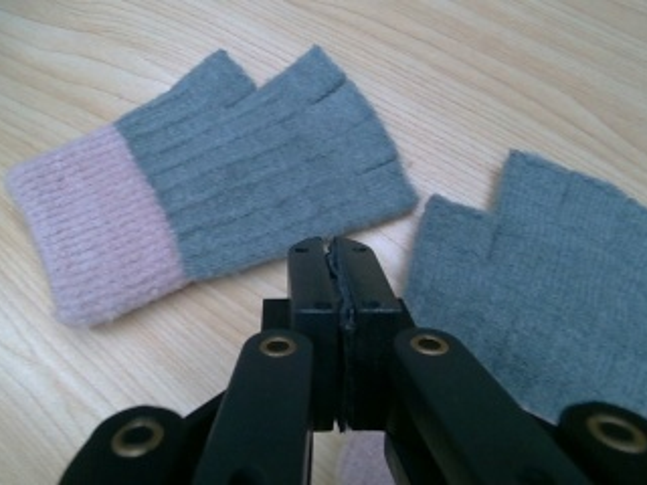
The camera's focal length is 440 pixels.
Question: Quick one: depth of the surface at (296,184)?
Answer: ~18.9 centimeters

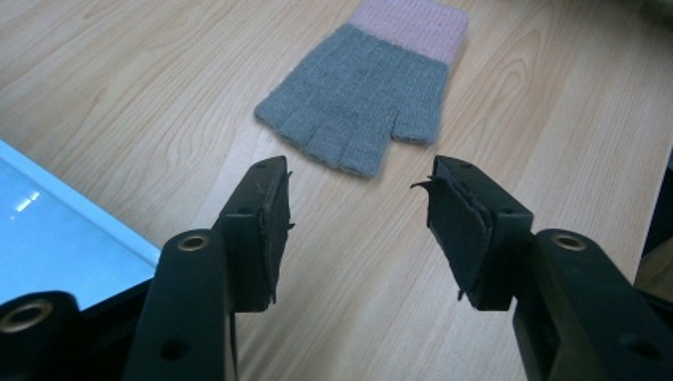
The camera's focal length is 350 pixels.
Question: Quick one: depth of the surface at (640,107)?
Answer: ~25.2 centimeters

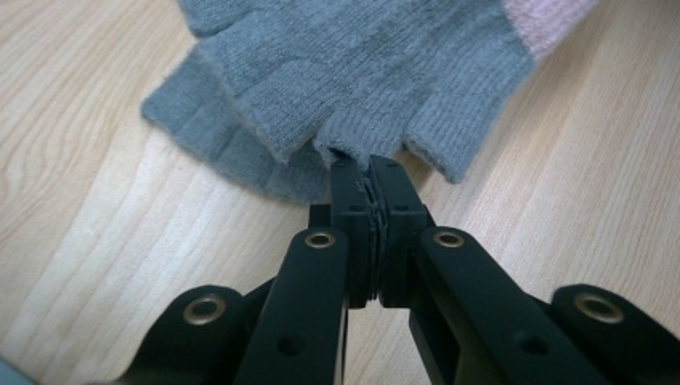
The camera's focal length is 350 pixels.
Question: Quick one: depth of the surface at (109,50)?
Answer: ~16.9 centimeters

